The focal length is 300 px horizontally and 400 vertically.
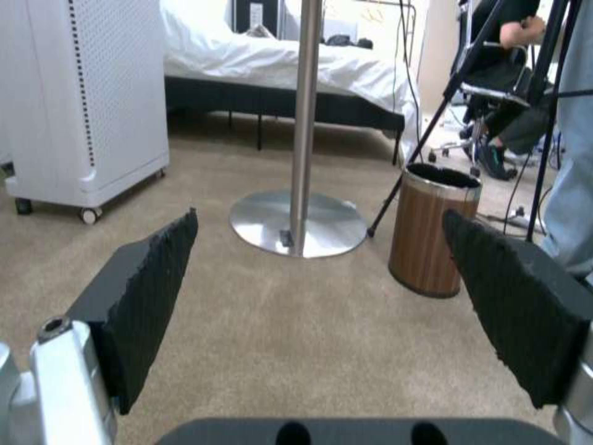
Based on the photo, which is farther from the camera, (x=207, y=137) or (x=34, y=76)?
(x=207, y=137)

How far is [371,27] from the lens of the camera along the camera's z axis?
4469 mm

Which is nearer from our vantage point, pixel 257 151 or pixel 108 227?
pixel 108 227

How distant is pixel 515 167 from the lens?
7.835 feet

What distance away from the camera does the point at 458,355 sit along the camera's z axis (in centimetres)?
73.7

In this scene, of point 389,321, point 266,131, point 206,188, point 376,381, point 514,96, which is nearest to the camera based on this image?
point 376,381

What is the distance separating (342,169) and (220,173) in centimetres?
80.3

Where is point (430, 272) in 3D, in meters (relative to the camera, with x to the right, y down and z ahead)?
(0.401, 0.120, 0.894)

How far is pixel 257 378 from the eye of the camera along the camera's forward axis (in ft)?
2.077

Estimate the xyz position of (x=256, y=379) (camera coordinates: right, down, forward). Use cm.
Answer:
(-8.7, 25.5, 63.0)

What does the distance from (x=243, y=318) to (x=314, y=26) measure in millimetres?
771

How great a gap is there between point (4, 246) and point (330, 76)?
1.855 meters

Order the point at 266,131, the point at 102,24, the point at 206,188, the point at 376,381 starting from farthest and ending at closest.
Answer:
the point at 266,131 > the point at 206,188 > the point at 102,24 > the point at 376,381

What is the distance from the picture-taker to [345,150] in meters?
2.492

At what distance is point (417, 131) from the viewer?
211.9cm

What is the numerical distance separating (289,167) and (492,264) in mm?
1833

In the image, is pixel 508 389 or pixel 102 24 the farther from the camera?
pixel 102 24

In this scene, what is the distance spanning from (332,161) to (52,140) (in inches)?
62.48

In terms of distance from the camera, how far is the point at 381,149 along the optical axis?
2.615 m

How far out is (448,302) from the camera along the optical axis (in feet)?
2.956

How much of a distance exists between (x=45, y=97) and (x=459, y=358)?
1.359 metres

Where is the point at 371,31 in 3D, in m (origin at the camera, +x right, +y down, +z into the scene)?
(1.111, -2.100, 4.468)

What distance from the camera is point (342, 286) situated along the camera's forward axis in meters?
0.919
